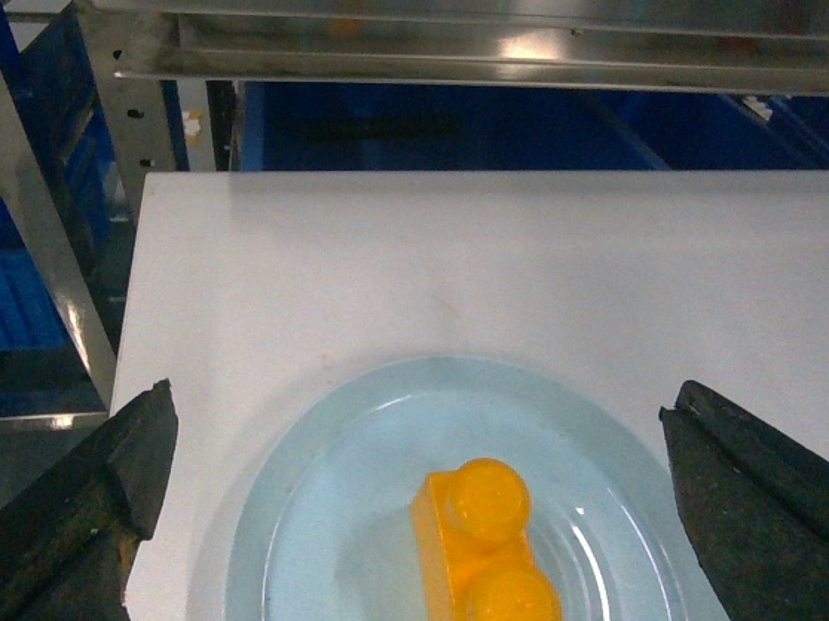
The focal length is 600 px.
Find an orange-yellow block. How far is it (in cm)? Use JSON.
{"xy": [470, 510], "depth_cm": 18.6}
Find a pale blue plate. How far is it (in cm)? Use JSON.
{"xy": [326, 547], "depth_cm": 22.7}
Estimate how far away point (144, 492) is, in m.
0.088
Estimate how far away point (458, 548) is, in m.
0.187
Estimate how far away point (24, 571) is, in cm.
6.4
